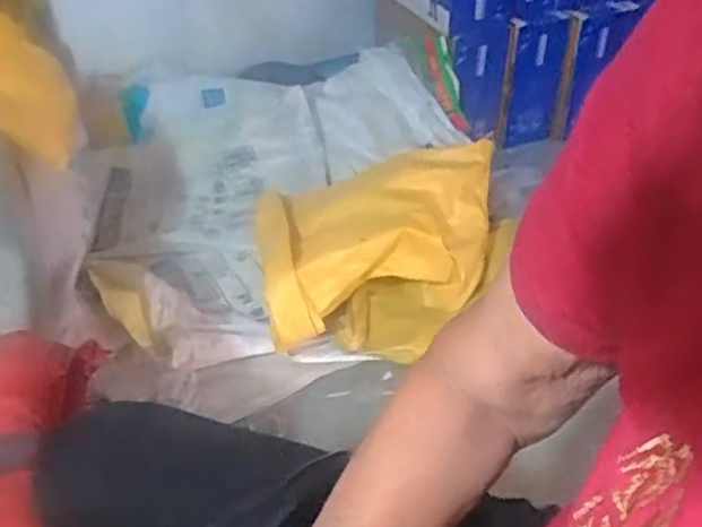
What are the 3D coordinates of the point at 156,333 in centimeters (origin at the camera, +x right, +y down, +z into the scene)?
(-30.9, 11.0, 116.6)

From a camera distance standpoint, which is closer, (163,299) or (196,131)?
(163,299)

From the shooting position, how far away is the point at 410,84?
160.9 centimetres

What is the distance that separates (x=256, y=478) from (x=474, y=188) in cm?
90.0

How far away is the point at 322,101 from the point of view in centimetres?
146.7

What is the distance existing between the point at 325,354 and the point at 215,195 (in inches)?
19.38

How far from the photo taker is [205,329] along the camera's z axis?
118.5 cm

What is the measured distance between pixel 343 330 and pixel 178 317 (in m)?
0.267

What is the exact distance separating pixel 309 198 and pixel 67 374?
69.2 cm

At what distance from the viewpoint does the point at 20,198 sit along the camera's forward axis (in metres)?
1.103

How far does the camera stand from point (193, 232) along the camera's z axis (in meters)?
1.430

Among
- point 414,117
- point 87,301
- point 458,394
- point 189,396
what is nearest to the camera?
point 458,394

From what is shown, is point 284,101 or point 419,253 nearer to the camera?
point 419,253

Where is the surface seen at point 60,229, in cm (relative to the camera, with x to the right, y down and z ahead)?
(-47.8, -5.7, 120.9)

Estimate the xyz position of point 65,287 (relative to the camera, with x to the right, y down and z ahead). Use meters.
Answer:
(-0.488, 0.041, 1.254)

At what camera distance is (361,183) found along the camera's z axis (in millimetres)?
1219

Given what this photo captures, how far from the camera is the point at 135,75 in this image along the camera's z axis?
1609 millimetres

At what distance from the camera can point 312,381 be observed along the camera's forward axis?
118.7 cm

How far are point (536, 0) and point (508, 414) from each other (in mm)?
1493

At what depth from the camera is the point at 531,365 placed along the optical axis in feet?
1.162

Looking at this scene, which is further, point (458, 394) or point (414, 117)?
point (414, 117)

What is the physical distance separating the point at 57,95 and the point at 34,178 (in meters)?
0.165

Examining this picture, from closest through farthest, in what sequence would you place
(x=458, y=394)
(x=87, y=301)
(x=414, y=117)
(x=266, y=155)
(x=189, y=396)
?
(x=458, y=394) < (x=189, y=396) < (x=87, y=301) < (x=266, y=155) < (x=414, y=117)
